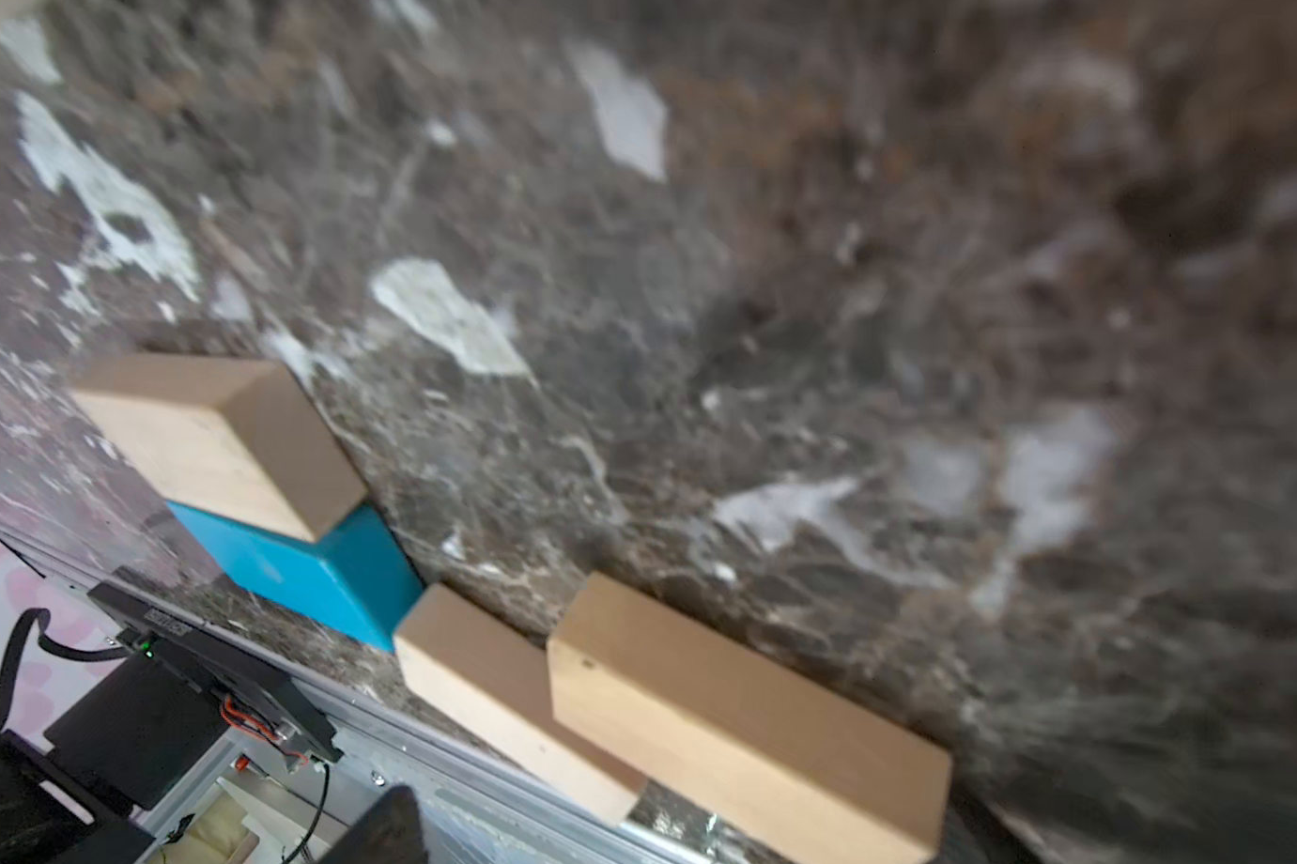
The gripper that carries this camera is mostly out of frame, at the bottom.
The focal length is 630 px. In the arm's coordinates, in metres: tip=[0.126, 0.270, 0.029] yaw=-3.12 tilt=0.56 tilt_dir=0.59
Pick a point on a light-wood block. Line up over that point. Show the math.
Light-wood block: pixel (762, 746)
Where the gripper would land: (697, 776)
Offset right in the image ≈ 0.008 m
Offset up in the image ≈ 0.016 m
Image right, in the arm's axes = (cos(yaw), sin(yaw)) = (cos(-3.12), sin(-3.12)) = (-1.000, -0.022)
Image up, in the arm's axes = (-sin(yaw), cos(yaw)) = (0.022, -1.000)
Move = offset right * image right + offset up * image up = 0.008 * (-1.000, -0.022) + 0.016 * (0.022, -1.000) = (-0.008, -0.016) m
New position = tip + move = (0.126, 0.270) + (-0.008, -0.016) = (0.118, 0.254) m
Length of the move = sqrt((-0.008)^2 + (-0.016)^2) = 0.018 m
Already lined up (within 0.02 m)? 0.018 < 0.02, so yes
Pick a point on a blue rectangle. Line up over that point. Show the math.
Blue rectangle: pixel (348, 581)
Where the gripper would land: (697, 776)
Offset right in the image ≈ -0.076 m
Offset up in the image ≈ 0.001 m
Image right, in the arm's axes = (cos(yaw), sin(yaw)) = (cos(-3.12), sin(-3.12)) = (-1.000, -0.022)
Image up, in the arm's axes = (-sin(yaw), cos(yaw)) = (0.022, -1.000)
Move = offset right * image right + offset up * image up = -0.076 * (-1.000, -0.022) + 0.001 * (0.022, -1.000) = (0.076, 0.001) m
New position = tip + move = (0.126, 0.270) + (0.076, 0.001) = (0.202, 0.271) m
Length of the move = sqrt(0.076^2 + 0.001^2) = 0.076 m
Already lined up (within 0.02 m)? 0.076 >= 0.02, so no
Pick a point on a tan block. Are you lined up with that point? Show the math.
Tan block: pixel (217, 424)
Where the gripper would land: (697, 776)
Offset right in the image ≈ -0.085 m
Offset up in the image ≈ 0.037 m
Image right, in the arm's axes = (cos(yaw), sin(yaw)) = (cos(-3.12), sin(-3.12)) = (-1.000, -0.022)
Image up, in the arm's axes = (-sin(yaw), cos(yaw)) = (0.022, -1.000)
Move = offset right * image right + offset up * image up = -0.085 * (-1.000, -0.022) + 0.037 * (0.022, -1.000) = (0.086, -0.035) m
New position = tip + move = (0.126, 0.270) + (0.086, -0.035) = (0.212, 0.235) m
Length of the move = sqrt(0.086^2 + (-0.035)^2) = 0.093 m
Lined up (within 0.02 m)? 0.093 >= 0.02, so no
